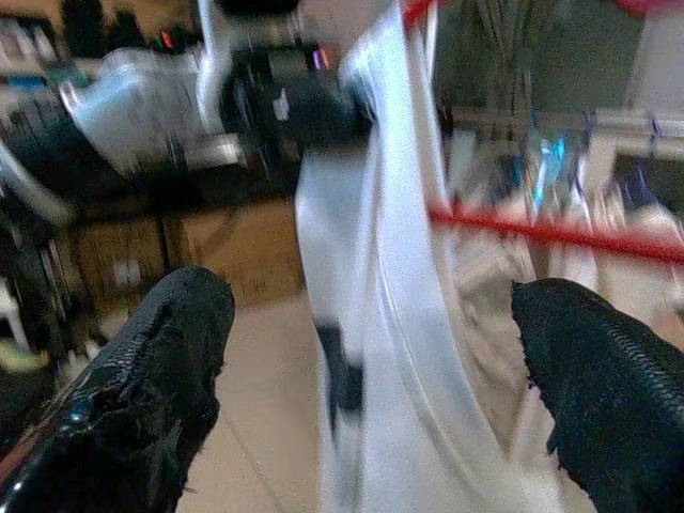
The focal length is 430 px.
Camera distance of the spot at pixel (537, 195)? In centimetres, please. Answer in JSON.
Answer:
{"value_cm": 65.6}
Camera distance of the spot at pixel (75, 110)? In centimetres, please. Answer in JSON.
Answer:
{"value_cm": 26.2}
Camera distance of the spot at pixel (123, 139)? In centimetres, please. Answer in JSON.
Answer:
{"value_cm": 27.1}
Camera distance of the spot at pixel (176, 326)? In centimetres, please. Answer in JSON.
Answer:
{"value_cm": 7.5}
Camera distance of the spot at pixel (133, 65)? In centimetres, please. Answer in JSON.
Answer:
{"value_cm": 25.9}
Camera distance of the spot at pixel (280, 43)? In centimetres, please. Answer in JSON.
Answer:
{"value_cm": 22.7}
